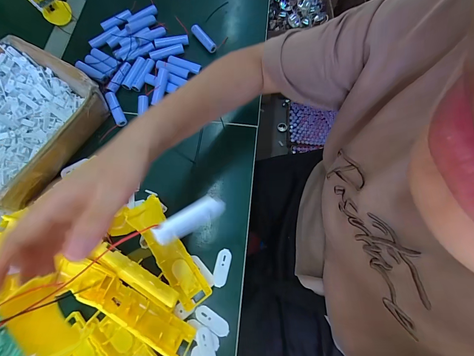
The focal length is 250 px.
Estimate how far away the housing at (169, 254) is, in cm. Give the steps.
Opposite edges: (139, 205), (200, 302)
True span: about 16.3 cm
Span in the image = sqrt((200 - 139)^2 + (302 - 205)^2) = 115 px
Distance from the camera = focal length * true span / span in the image = 250 * 16.3 / 115 = 35.4 cm
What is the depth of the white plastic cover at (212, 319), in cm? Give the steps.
Opposite edges: (196, 309), (228, 333)
True span: about 5.5 cm
Span in the image = sqrt((228 - 196)^2 + (333 - 309)^2) = 40 px
Distance from the camera = focal length * true span / span in the image = 250 * 5.5 / 40 = 34.4 cm
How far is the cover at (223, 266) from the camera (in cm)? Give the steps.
Opposite edges: (226, 248), (217, 287)
True span: about 5.7 cm
Span in the image = sqrt((226 - 217)^2 + (287 - 248)^2) = 40 px
Distance from the camera = focal length * true span / span in the image = 250 * 5.7 / 40 = 35.6 cm
